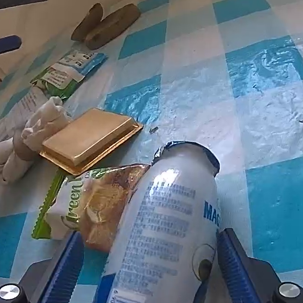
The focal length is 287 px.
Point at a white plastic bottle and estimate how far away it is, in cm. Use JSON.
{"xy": [161, 264], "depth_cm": 9.4}
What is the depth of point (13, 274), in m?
0.181
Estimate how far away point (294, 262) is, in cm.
10.6
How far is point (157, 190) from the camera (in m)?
0.111
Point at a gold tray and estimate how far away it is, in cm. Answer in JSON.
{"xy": [89, 137], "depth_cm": 19.7}
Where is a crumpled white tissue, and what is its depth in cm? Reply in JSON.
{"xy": [26, 144], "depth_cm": 22.3}
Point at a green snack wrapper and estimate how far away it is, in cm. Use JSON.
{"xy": [86, 208], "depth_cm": 15.7}
